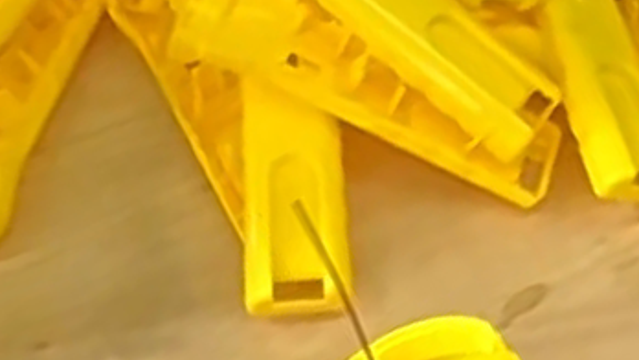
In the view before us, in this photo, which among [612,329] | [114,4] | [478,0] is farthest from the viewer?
[114,4]

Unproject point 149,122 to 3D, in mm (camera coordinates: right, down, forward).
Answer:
(-77, -26, 556)

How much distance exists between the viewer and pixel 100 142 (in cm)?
55.3

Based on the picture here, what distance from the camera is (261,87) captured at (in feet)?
1.67

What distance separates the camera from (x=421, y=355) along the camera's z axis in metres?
0.30

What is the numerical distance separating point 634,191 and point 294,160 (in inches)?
5.42

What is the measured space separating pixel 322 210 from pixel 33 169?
0.14m

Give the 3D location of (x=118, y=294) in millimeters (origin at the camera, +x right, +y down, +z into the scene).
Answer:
(-82, 47, 506)

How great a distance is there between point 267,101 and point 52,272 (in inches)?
4.49

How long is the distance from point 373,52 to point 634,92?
112 millimetres

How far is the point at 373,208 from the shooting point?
20.07 inches

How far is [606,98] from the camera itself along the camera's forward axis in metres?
0.50

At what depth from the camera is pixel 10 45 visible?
57.9cm

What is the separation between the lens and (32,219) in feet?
1.74

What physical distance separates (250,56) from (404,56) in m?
0.07

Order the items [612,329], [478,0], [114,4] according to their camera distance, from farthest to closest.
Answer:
1. [114,4]
2. [478,0]
3. [612,329]

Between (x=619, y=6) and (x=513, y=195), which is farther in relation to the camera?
(x=619, y=6)

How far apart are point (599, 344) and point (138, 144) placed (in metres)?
0.22

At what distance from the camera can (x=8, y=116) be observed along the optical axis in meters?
0.56

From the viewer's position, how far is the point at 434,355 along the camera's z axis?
30.0cm

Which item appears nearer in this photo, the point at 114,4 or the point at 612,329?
the point at 612,329

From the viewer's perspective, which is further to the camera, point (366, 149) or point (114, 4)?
point (114, 4)

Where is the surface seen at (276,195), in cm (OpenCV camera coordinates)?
(-1.7, 0.6, 48.9)
